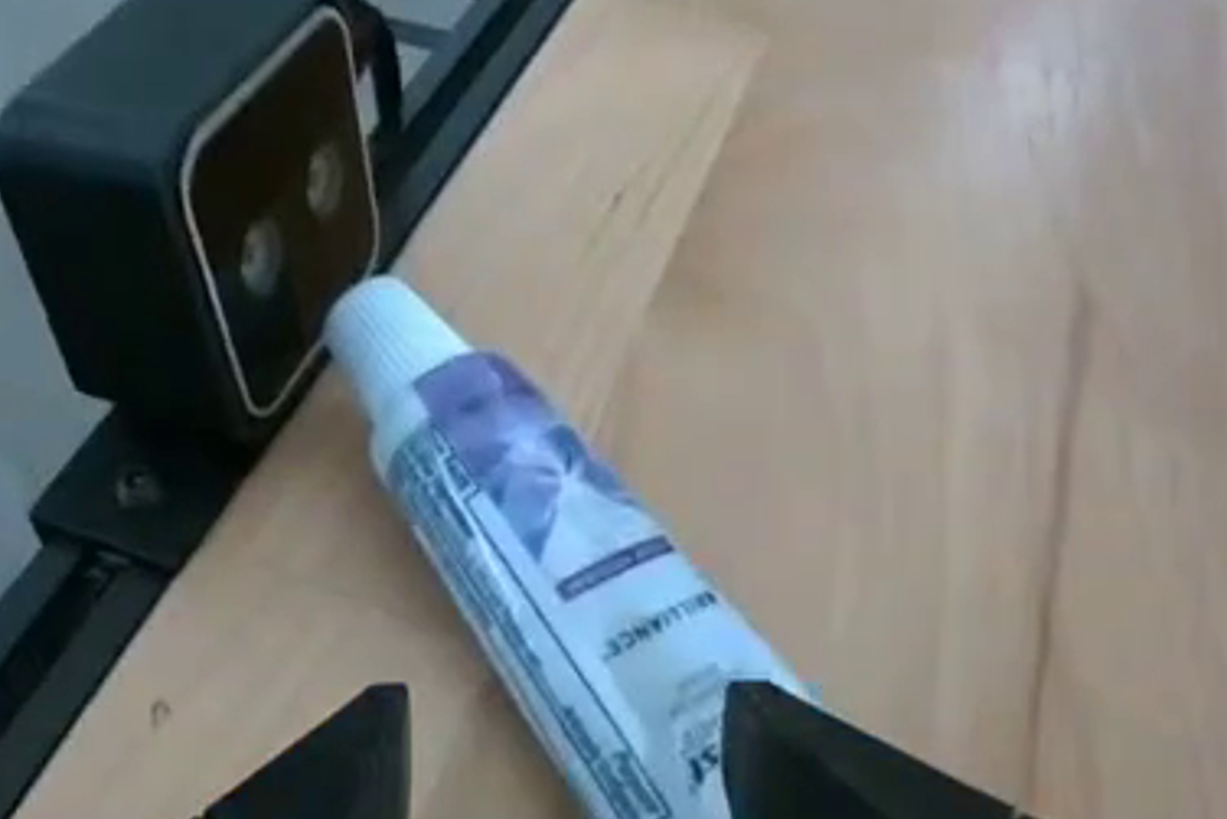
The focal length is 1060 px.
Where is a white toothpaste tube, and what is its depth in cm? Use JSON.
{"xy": [621, 647], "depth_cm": 12.1}
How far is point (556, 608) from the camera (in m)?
0.122
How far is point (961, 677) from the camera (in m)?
0.137
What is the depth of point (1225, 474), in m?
0.159
